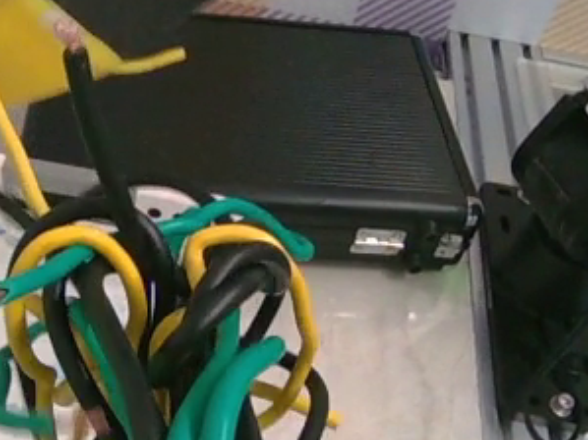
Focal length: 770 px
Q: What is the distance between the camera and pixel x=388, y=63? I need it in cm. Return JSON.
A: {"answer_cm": 59.5}
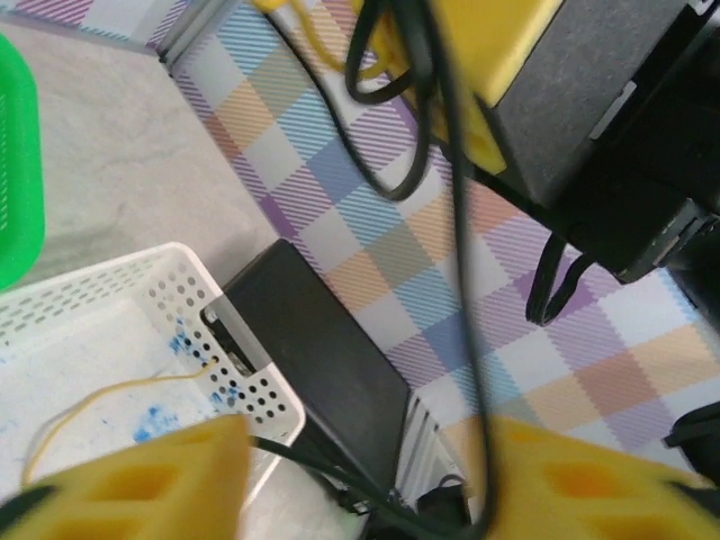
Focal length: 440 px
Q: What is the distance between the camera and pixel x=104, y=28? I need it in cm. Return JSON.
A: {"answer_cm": 63.6}
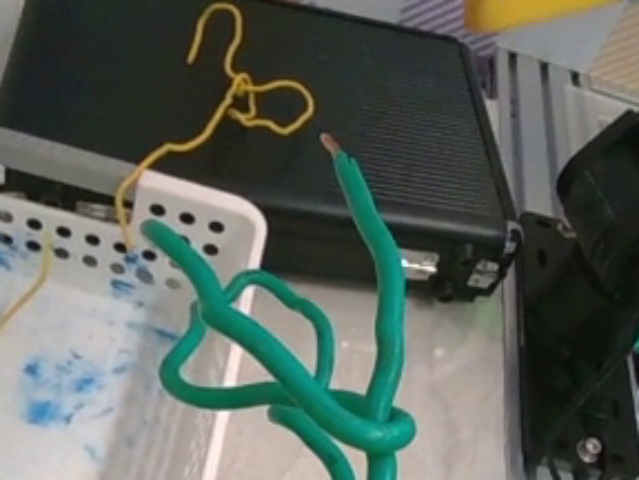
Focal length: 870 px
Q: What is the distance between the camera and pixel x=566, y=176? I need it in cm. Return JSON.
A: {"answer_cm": 47.7}
